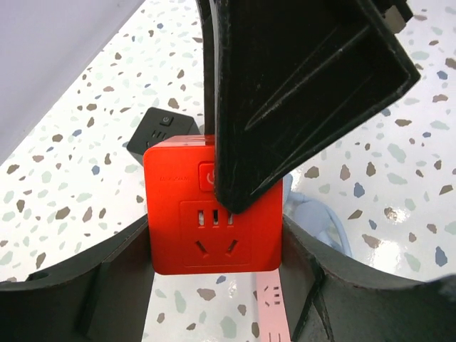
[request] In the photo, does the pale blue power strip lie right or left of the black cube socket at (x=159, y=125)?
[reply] Right.
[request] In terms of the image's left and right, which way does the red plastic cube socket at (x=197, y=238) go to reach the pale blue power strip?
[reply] Right.
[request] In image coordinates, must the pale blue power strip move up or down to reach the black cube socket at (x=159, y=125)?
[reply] Up.
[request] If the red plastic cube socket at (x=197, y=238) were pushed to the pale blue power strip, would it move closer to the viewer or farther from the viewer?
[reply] Farther.
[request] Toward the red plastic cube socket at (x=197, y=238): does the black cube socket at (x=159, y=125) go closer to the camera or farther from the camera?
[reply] Closer.
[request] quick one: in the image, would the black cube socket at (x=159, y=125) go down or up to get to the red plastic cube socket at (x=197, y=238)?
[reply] Down.
